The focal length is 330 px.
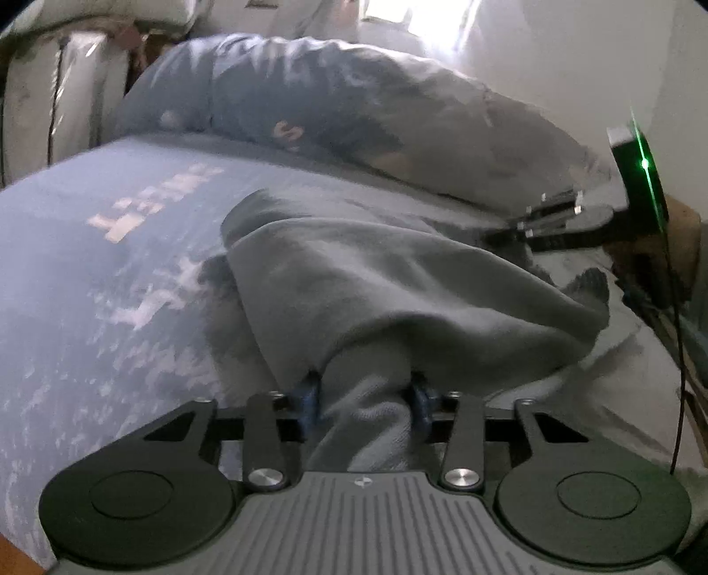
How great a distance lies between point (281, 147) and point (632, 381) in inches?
28.05

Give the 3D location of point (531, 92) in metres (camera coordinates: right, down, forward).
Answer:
(0.692, -0.874, 1.053)

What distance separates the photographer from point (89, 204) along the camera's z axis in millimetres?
262

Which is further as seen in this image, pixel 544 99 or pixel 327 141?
pixel 544 99

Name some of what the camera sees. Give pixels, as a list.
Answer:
- grey garment (399,283)

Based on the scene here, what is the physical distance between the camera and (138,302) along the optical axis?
0.620 ft

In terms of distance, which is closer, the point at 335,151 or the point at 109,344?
the point at 109,344

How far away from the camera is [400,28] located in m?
0.969

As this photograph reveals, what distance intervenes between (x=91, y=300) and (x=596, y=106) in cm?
176.1

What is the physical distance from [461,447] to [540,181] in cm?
81.8

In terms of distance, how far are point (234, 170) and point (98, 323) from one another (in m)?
0.360

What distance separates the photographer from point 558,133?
0.708 meters

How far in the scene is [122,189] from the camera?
31.1cm

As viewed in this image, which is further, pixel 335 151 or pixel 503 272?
pixel 335 151

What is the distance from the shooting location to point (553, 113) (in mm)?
1092

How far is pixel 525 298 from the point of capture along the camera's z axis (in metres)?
0.186

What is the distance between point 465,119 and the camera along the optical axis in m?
0.610

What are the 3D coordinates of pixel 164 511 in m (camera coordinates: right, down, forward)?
(-0.037, 0.039, 0.043)
